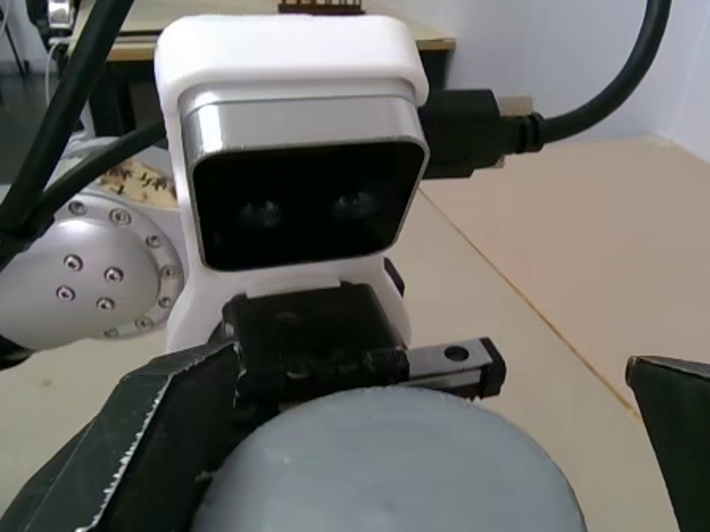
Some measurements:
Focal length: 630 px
Looking through the camera, the lid at x=391, y=521 is about 7.5 centimeters away.
Looking through the camera, the surface at x=70, y=334 is about 22.7 centimeters away.
Looking through the camera, the surface at x=194, y=521 is about 7.4 centimeters away.
Looking through the camera, the surface at x=110, y=426 is about 6.7 centimeters away.
Looking through the camera, the surface at x=353, y=221 is about 13.2 centimeters away.
